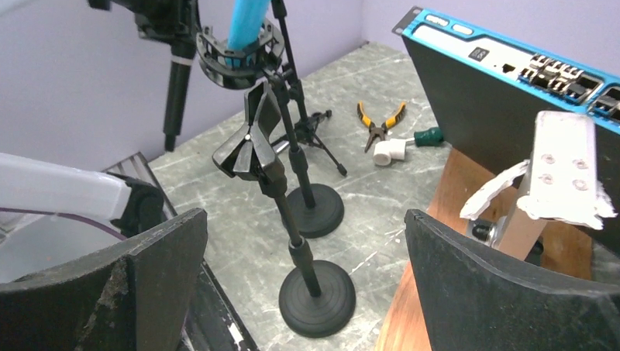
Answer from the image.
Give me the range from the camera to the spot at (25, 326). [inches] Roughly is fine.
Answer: Approximately 2 in.
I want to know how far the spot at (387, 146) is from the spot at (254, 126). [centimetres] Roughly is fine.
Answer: About 42 cm, straight-line.
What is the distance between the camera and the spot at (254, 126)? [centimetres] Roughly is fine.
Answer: The spot at (254, 126) sits about 26 cm away.
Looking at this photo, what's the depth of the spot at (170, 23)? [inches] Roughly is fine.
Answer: Its depth is about 19 in.
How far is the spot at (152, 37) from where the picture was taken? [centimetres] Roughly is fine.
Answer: The spot at (152, 37) sits about 52 cm away.
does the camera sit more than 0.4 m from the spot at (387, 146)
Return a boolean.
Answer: True
